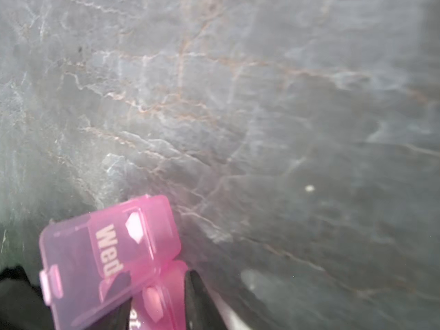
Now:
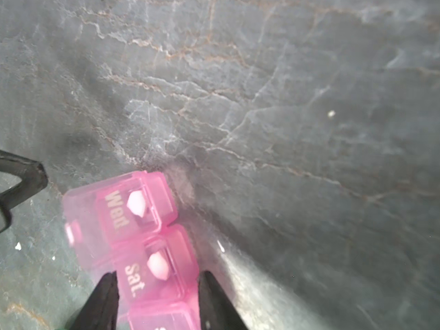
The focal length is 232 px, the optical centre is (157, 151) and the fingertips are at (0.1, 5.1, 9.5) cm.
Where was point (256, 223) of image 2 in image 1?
[236, 303]
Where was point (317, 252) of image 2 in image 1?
out of view
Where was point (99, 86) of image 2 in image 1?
[79, 137]
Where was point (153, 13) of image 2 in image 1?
[125, 67]
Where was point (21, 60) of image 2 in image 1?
[12, 106]
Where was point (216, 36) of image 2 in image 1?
[186, 94]
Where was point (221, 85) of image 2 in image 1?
[193, 146]
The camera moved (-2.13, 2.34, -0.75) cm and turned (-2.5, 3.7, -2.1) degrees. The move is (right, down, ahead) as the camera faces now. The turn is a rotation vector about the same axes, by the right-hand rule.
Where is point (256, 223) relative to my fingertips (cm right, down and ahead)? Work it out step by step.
In image 1: (236, 303)
Lens distortion: small
With the camera's turn undone = (236, 303) rotated by (2.5, -3.7, 2.1) degrees = (213, 289)
Shift in y = 289 − 223 = 66 px
Pixels from centre = 289 − 151 = 138 px
Depth = (focal length × move down − pixels from centre × move ahead) ÷ shift = (232 × 2.34 − 138 × (-0.75)) ÷ 66 = (542.88 − (-103.5)) ÷ 66 = 646.38 ÷ 66 = 9.8 cm
Right of the camera = (x − centre x) × depth ÷ focal length = (256 − 157) × 9.8 ÷ 232 = 4.2 cm
Down from the camera = (y − centre y) × depth ÷ focal length = (223 − 151) × 9.8 ÷ 232 = 3.0 cm
From the fingertips = (right, down, depth) − fingertips = (4.2, 3.0, 9.8) − (0.1, 5.1, 9.5) = (4.1, -2.1, 0.3) cm
Between the fingers? no
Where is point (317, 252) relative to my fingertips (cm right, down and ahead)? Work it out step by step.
In image 1: out of view, so can't triangulate
Estimated depth ≈ 9.3 cm
Right of the camera ≈ 6.5 cm
Down from the camera ≈ 3.8 cm
From the fingertips = (right, down, depth) − fingertips = (6.5, 3.8, 9.3) − (0.1, 5.1, 9.5) = (6.4, -1.3, -0.2) cm
Between the fingers? no
